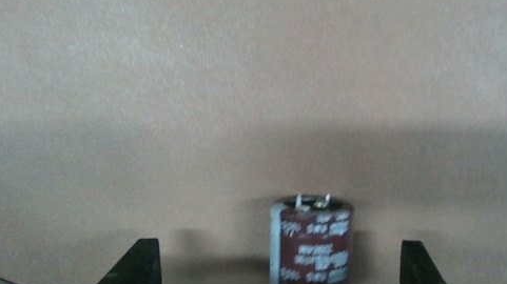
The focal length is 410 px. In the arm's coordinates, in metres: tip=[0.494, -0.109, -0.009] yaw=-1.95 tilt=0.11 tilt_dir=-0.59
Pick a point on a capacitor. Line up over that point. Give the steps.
Capacitor: pixel (310, 229)
Going straight down, the gripper lands at: (280, 262)
Error right in the picture ≈ 0.012 m
Error up in the picture ≈ 0.021 m
Picture right, in the arm's axes = (cos(yaw), sin(yaw)) = (cos(-1.95), sin(-1.95)) = (-0.370, -0.929)
Picture up, in the arm's axes = (-sin(yaw), cos(yaw)) = (0.929, -0.370)
Move = error right × picture right + error up × picture up = 0.012 × (-0.370, -0.929) + 0.021 × (0.929, -0.370) = (0.015, -0.019) m
Goal = tip + move = (0.494, -0.109) + (0.015, -0.019) = (0.509, -0.128) m
Length of the move = √(0.015² + (-0.019)²) = 0.024 m
Already lined up (within 0.02 m)? 0.024 ≥ 0.02, so no
